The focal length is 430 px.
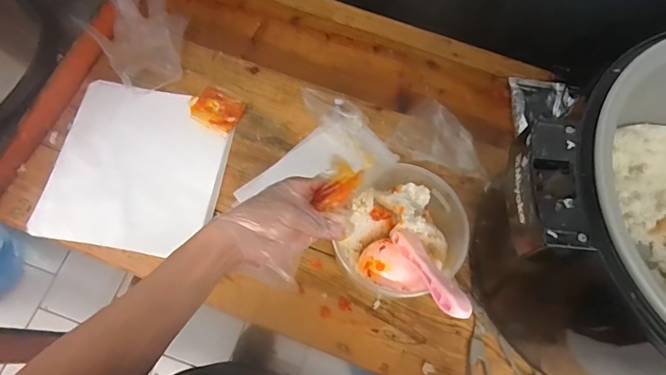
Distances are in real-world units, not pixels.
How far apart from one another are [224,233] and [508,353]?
0.45 meters

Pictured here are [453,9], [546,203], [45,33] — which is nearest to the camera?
[546,203]

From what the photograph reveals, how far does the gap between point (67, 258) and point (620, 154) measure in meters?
1.50

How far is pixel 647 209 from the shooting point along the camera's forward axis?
55.3 cm

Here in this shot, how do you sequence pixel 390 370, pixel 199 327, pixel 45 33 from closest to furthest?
1. pixel 390 370
2. pixel 45 33
3. pixel 199 327

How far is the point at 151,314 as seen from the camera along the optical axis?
0.38 meters

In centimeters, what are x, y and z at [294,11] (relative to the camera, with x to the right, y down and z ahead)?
(-7.5, -33.8, 83.3)

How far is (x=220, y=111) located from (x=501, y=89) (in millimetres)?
496

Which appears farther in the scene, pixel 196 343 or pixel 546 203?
pixel 196 343

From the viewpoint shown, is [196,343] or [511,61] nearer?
[511,61]

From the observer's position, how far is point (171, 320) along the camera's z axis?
0.39 meters

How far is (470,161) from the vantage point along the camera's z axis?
2.317ft

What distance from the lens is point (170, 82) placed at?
762 mm

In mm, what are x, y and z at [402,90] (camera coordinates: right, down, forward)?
(127, -176, 790)

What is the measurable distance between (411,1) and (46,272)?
1.35 metres

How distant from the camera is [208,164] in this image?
0.71m

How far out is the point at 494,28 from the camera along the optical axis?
0.79 m

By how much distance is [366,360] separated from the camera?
0.61m

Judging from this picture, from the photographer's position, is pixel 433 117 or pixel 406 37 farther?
pixel 406 37

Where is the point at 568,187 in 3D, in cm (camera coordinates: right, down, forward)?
(20.4, 0.0, 37.5)

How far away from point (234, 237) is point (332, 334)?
28.7 cm

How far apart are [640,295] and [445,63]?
0.55 m

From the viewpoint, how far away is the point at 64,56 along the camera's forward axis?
27.88 inches
